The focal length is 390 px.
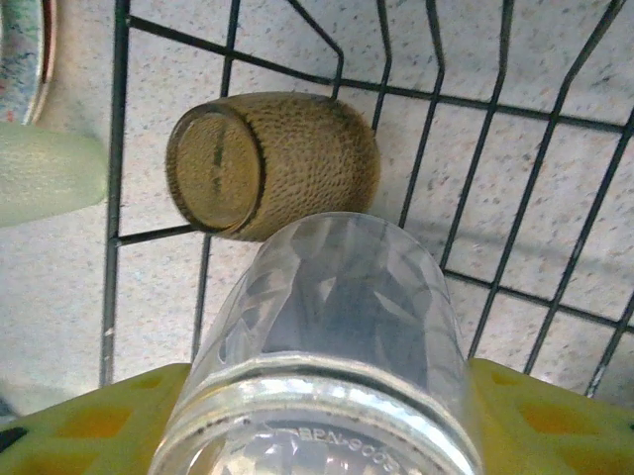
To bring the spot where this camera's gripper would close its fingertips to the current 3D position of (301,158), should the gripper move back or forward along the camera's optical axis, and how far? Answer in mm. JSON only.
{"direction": "forward", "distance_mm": 48}

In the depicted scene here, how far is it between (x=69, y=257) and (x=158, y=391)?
14.22 inches

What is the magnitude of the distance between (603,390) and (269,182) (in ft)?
0.632

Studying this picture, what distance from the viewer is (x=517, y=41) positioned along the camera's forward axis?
0.180 metres

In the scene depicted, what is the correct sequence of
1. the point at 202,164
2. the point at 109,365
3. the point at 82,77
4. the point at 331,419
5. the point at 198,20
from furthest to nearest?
the point at 82,77, the point at 198,20, the point at 109,365, the point at 202,164, the point at 331,419

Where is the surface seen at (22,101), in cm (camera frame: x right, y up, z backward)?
(-25.5, 12.1, -33.0)

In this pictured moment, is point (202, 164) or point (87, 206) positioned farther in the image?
point (87, 206)

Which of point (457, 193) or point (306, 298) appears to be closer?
point (306, 298)

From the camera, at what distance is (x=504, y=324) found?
0.206 m

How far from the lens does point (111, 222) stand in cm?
15.7

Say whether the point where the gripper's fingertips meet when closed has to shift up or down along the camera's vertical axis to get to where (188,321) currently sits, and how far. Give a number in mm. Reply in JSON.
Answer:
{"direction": "down", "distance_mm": 30}

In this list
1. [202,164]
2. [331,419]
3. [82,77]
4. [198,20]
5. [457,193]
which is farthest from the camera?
[82,77]

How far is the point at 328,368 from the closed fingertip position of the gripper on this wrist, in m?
0.038

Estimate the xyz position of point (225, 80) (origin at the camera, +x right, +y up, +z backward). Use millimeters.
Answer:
(-44, 76, -181)

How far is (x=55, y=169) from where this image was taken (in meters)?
0.279

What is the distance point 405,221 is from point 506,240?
0.053m

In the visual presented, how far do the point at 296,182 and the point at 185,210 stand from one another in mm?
47

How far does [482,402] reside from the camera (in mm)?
71

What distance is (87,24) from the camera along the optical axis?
302 mm

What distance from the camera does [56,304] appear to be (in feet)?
1.302

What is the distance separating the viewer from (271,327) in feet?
0.225

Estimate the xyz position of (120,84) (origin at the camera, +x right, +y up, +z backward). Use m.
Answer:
(-0.073, 0.058, -0.142)

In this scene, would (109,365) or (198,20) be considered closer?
(109,365)

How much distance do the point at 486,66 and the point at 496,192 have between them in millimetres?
61

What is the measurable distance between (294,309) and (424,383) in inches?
1.01

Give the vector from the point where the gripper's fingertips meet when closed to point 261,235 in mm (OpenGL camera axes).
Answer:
(-24, 37, -59)

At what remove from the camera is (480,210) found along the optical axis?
20.1 cm
